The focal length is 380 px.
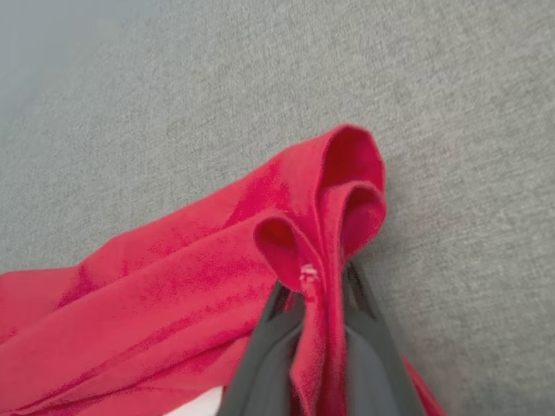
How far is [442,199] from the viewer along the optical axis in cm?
10.1

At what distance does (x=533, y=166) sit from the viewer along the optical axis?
0.301 feet

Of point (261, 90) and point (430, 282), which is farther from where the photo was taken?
point (261, 90)

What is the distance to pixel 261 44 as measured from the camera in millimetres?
171

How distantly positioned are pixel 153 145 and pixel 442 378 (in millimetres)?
155

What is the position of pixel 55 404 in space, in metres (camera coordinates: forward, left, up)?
(0.143, 0.082, -0.073)

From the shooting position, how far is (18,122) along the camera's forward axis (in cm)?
32.2

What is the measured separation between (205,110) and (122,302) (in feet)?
0.288

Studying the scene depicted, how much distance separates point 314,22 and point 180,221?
0.096m

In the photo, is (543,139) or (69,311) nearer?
(543,139)

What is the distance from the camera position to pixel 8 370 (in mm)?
149

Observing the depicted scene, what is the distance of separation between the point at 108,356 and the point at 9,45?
2.715 feet

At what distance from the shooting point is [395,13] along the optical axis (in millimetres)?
135

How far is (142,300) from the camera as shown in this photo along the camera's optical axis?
0.429ft

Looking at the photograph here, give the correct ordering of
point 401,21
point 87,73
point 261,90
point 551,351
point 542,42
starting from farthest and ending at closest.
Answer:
point 87,73
point 261,90
point 401,21
point 542,42
point 551,351

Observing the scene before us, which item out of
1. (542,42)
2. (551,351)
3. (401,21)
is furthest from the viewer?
(401,21)

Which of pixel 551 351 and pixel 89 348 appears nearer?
pixel 551 351

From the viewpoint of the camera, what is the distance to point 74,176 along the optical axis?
0.217 m

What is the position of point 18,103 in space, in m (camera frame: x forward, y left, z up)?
(0.353, 0.224, 0.091)

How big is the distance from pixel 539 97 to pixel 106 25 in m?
0.308

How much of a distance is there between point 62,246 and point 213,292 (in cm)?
11.3

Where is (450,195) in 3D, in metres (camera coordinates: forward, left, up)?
(0.100, -0.047, 0.004)

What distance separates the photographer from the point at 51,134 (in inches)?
10.30
